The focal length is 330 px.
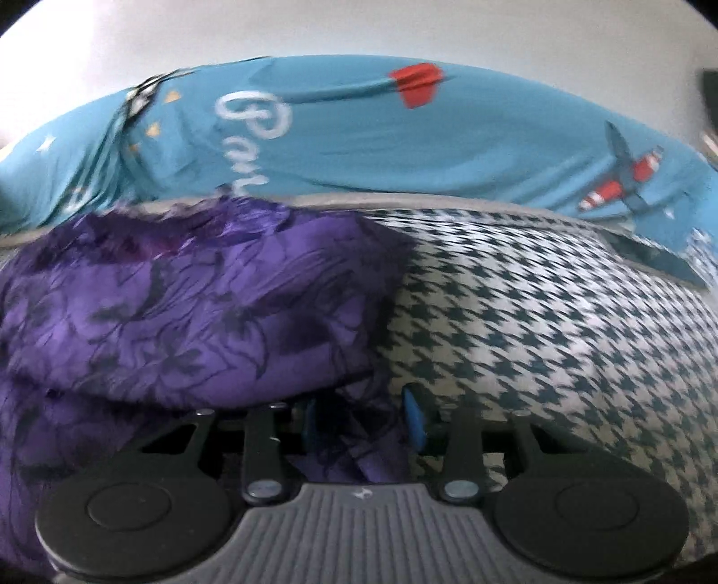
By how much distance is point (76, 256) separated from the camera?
21.3 centimetres

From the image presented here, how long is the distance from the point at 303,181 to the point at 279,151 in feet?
0.138

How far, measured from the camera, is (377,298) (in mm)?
175

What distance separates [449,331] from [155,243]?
244mm

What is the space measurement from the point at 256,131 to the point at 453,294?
25.6cm

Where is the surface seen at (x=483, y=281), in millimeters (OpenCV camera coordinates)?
(89, -23, 235)

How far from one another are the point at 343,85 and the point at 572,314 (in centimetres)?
29.7

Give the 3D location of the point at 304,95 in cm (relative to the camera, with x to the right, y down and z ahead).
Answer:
(-5.7, -21.9, 28.4)

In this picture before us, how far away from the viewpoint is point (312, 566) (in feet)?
0.126

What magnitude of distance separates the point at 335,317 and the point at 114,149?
0.369 metres

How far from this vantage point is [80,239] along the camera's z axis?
237mm

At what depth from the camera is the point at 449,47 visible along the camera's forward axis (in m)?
0.319

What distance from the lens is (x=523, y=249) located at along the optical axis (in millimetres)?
273

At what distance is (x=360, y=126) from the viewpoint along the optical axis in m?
0.300

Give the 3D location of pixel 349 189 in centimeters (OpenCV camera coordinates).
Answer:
(-1.3, -12.5, 32.7)

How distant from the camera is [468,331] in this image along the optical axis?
7.95 inches

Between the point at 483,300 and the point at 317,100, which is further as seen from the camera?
the point at 317,100

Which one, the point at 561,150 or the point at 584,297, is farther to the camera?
the point at 561,150

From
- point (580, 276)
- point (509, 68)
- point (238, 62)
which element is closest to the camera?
point (580, 276)

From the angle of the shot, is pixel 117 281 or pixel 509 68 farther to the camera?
pixel 509 68

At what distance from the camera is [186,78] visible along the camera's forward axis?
0.275 metres

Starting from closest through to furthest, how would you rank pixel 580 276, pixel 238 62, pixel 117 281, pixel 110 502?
pixel 110 502
pixel 117 281
pixel 580 276
pixel 238 62

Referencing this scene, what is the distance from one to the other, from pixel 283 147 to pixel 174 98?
154 millimetres
